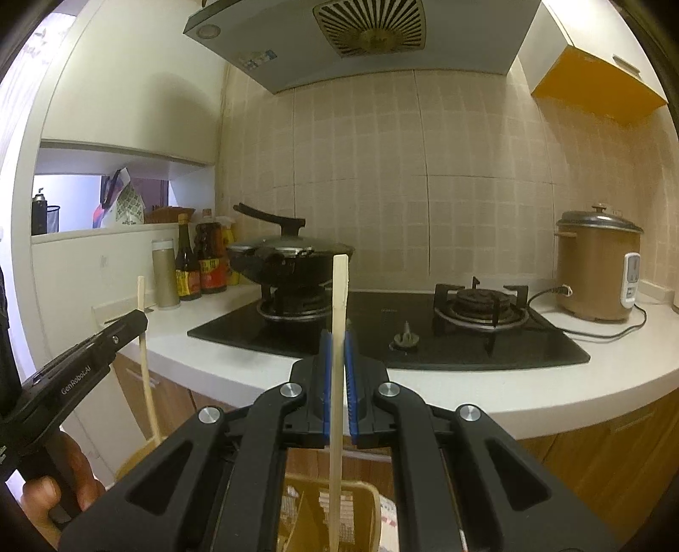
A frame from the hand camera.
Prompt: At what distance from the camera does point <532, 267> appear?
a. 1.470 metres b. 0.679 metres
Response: b. 0.679 metres

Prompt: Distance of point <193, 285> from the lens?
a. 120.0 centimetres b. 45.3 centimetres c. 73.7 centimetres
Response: c. 73.7 centimetres

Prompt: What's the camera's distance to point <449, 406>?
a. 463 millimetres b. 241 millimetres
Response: b. 241 millimetres

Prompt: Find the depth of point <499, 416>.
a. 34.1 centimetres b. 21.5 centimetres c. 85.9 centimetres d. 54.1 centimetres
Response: b. 21.5 centimetres

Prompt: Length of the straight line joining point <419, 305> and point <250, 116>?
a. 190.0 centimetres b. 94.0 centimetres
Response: b. 94.0 centimetres

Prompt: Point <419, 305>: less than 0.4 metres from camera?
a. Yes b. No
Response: b. No

